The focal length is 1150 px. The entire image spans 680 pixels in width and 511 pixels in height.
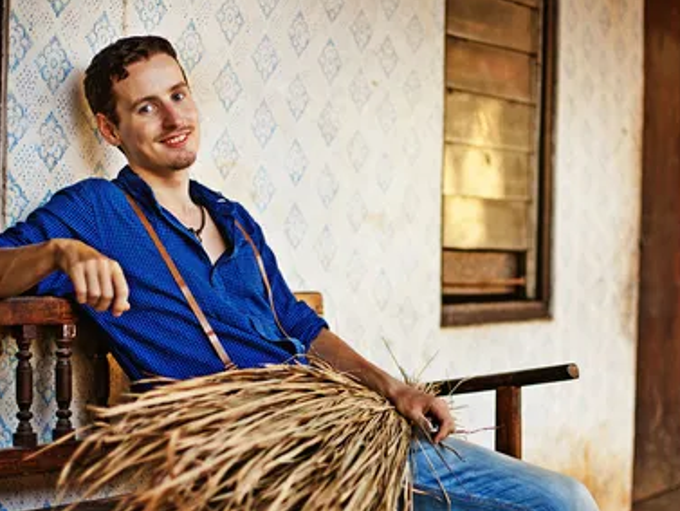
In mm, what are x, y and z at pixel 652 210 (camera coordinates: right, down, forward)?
(1376, -199, 5044)

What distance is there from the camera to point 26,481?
2510mm

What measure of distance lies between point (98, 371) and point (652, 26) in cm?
331

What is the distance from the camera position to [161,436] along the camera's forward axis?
1.89 meters

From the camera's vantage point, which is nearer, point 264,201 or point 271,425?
point 271,425

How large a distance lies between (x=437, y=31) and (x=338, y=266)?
2.88 ft

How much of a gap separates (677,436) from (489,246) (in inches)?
76.9

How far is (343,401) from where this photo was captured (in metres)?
2.18

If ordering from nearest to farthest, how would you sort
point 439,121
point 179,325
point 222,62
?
point 179,325 → point 222,62 → point 439,121

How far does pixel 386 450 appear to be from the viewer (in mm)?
2143

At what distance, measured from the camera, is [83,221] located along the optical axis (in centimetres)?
230

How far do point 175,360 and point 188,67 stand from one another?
2.69 ft

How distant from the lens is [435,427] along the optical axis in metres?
2.37

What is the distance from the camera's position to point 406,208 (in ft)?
11.6

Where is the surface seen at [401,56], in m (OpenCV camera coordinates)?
(0.19, -0.60, 3.49)

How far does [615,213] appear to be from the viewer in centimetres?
461

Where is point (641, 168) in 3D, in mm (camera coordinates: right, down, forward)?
(1271, -366, 4832)

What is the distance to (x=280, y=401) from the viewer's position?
208cm

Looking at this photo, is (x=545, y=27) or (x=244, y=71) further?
(x=545, y=27)

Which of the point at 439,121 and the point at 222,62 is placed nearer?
the point at 222,62

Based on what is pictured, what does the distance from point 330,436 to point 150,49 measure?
3.15 ft

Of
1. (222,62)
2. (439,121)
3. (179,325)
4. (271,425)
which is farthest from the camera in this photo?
(439,121)

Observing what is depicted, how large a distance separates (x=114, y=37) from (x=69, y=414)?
34.5 inches
